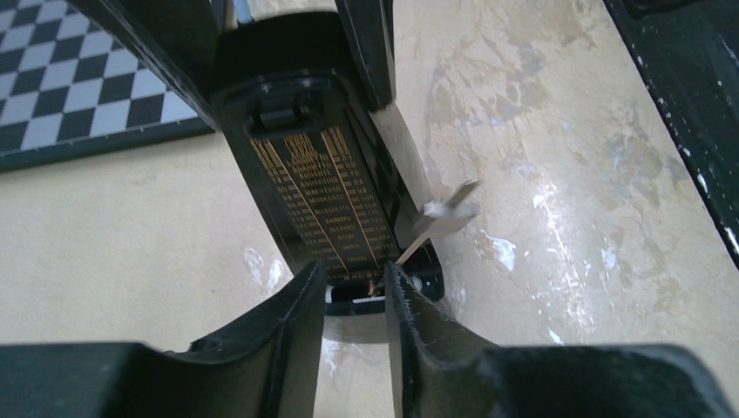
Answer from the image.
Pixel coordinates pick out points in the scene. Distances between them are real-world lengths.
The estimated distance from pixel (504, 71) to pixel (679, 225) is 0.178 m.
Of pixel (168, 33) and pixel (217, 204), the more remote from the camera is pixel (217, 204).
The distance from the camera to pixel (679, 225) is 0.253 m.
Of pixel (181, 376) and pixel (504, 71), the lower depth value goes to pixel (181, 376).
